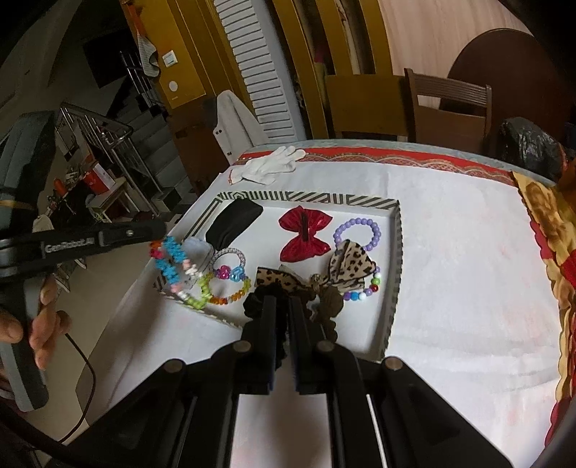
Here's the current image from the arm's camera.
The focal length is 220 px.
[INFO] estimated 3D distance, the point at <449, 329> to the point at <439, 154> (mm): 422
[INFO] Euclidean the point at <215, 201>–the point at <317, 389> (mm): 400
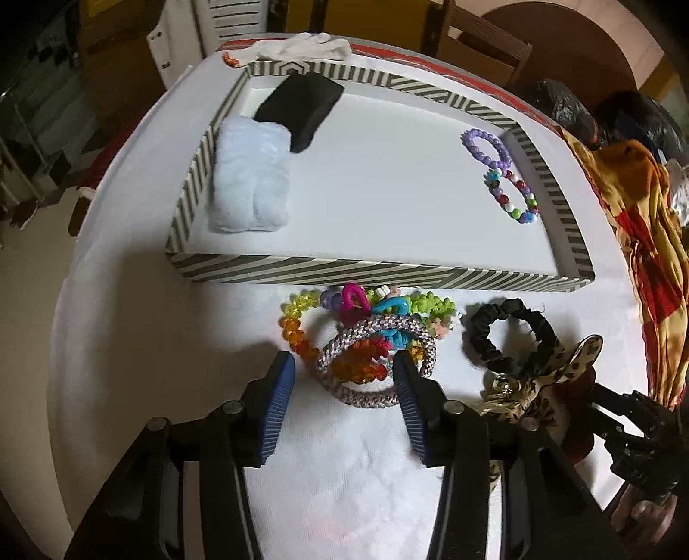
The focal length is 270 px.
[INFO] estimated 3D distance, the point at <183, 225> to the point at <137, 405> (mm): 107
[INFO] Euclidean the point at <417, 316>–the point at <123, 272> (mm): 186
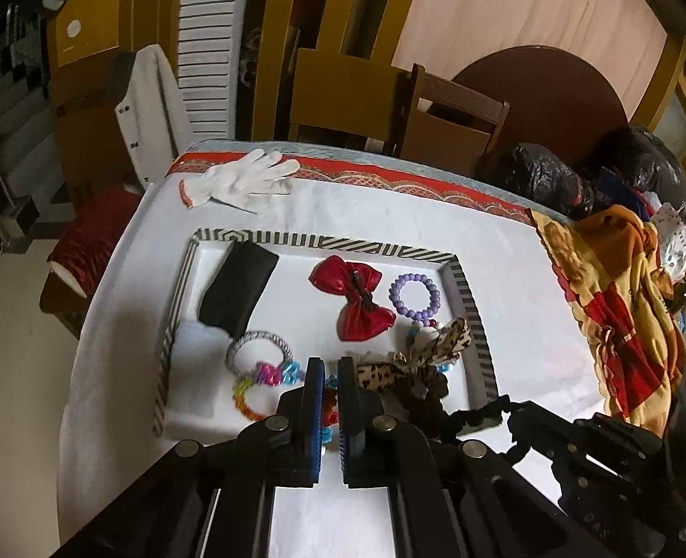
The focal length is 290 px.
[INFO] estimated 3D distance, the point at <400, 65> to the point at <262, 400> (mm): 1120
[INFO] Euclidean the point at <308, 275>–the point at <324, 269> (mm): 21
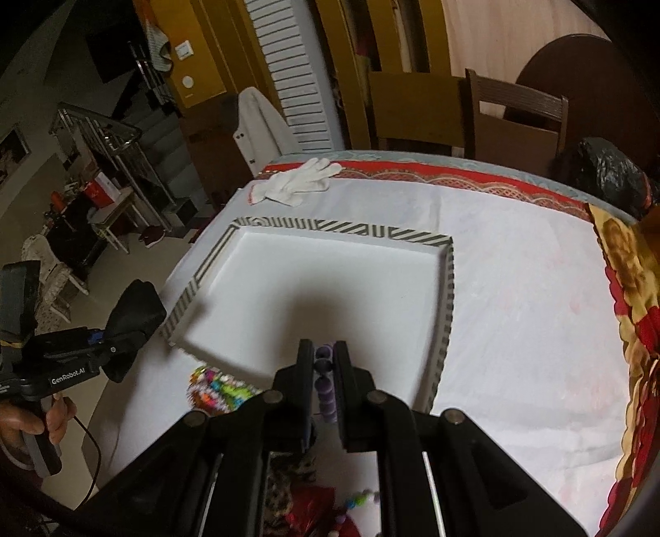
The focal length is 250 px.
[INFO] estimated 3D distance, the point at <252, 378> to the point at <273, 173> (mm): 452
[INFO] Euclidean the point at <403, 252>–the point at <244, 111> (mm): 862
